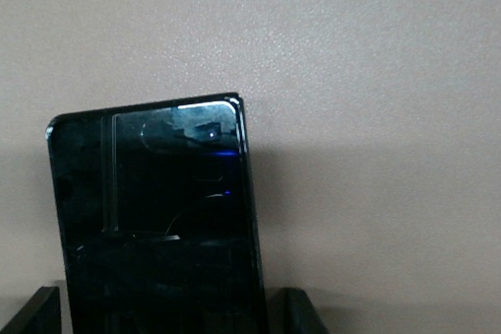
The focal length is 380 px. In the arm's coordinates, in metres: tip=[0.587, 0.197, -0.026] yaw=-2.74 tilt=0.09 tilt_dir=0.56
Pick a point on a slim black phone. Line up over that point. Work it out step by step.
Slim black phone: at (154, 198)
Spot straight below the gripper: (174, 297)
Error right in the image ≈ 0.000 m
Error up in the image ≈ 0.051 m
Image right, in the arm's axes = (cos(yaw), sin(yaw)) = (cos(-2.74), sin(-2.74)) = (-0.920, -0.391)
Image up, in the arm's axes = (-sin(yaw), cos(yaw)) = (0.391, -0.920)
Move = error right · image right + error up · image up = 0.000 · (-0.920, -0.391) + 0.051 · (0.391, -0.920) = (0.020, -0.047) m
Goal = tip + move = (0.587, 0.197) + (0.020, -0.047) = (0.607, 0.150) m
Length of the move = √(0.020² + (-0.047)²) = 0.051 m
Lined up before the move (within 0.02 m)? 0.051 ≥ 0.02, so no
